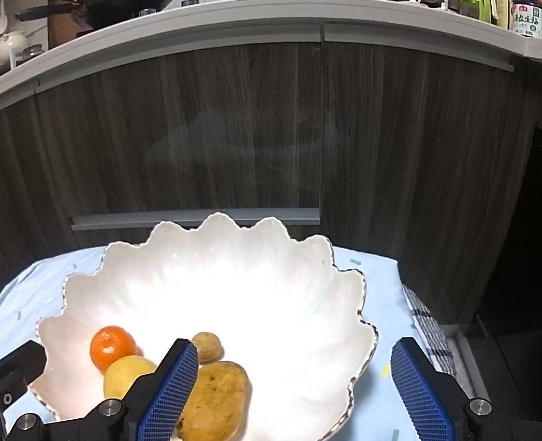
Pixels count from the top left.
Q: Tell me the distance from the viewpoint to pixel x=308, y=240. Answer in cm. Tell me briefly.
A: The estimated depth of pixel x=308, y=240 from the camera is 31.0cm.
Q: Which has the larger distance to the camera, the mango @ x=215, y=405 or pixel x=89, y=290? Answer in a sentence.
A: Of the mango @ x=215, y=405 and pixel x=89, y=290, the one with the larger depth is pixel x=89, y=290.
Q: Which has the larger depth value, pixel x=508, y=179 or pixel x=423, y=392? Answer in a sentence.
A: In terms of distance to the camera, between pixel x=508, y=179 and pixel x=423, y=392 the larger belongs to pixel x=508, y=179.
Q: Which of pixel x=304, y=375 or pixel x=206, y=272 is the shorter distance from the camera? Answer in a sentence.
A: The nearer to the camera, of pixel x=304, y=375 and pixel x=206, y=272, is pixel x=304, y=375.
